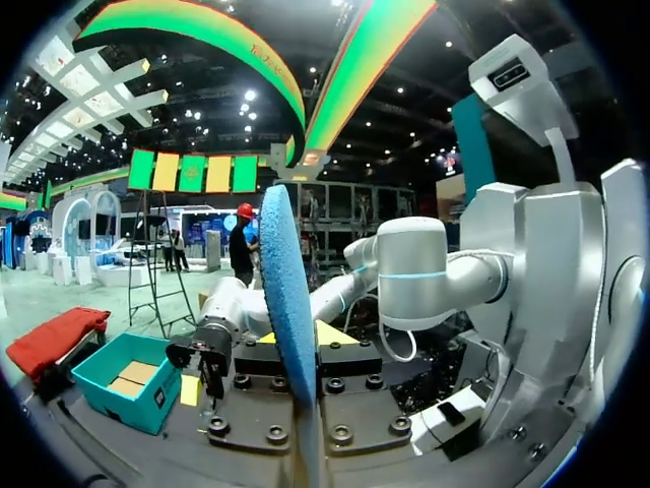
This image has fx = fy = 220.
**Question:** Please report the distance between the lens and the spot at (469, 346). Measure in m.
**Answer:** 0.83 m

**Question:** Is the camera more than 20 m away from the spot at (179, 157)? True or false?
**Answer:** False

**Question:** Is the spot at (394, 150) farther from the camera than the spot at (489, 216), or is it the other way around?
**Answer:** The spot at (394, 150)

**Question:** Quick one: depth of the spot at (470, 302)? Measure in m.
**Answer:** 0.32 m

